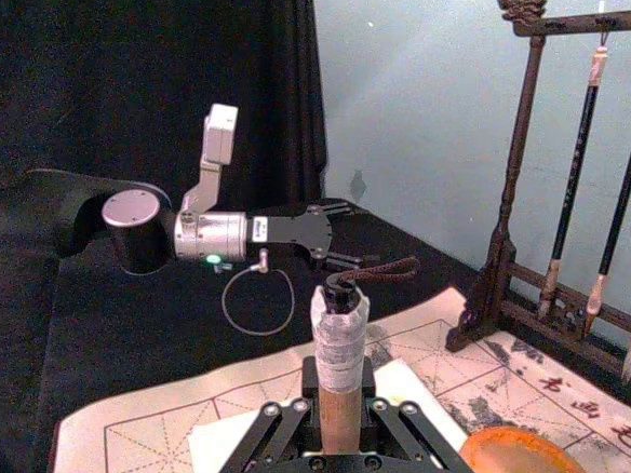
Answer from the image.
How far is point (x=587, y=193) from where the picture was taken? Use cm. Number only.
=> 49.4
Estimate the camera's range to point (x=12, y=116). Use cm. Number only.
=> 77.3
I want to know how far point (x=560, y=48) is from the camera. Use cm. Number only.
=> 48.7
